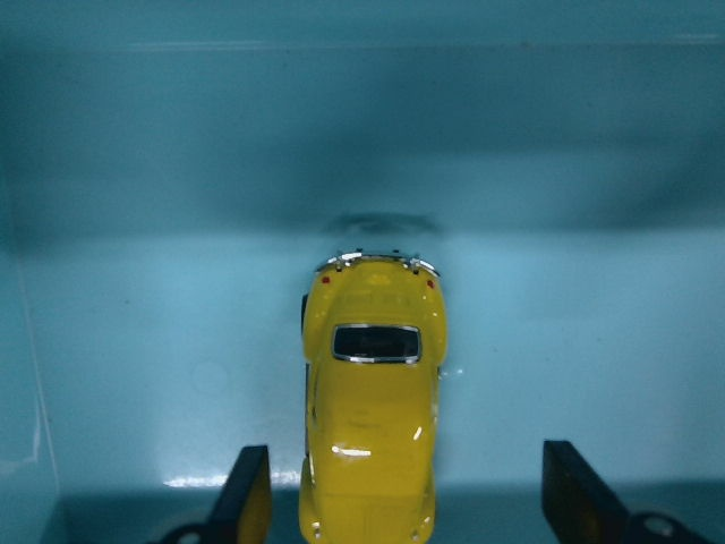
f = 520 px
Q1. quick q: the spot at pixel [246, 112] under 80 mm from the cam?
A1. No.

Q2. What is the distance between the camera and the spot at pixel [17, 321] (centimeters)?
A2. Roughly 18.1 cm from the viewpoint.

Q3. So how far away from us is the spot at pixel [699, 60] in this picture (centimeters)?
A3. Approximately 16.2 cm.

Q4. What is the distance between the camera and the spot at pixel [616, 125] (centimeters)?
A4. About 16.7 cm from the camera.

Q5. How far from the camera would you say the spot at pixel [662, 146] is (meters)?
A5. That's 0.169 m.

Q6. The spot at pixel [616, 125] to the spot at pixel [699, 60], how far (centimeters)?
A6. That's roughly 3.1 cm.

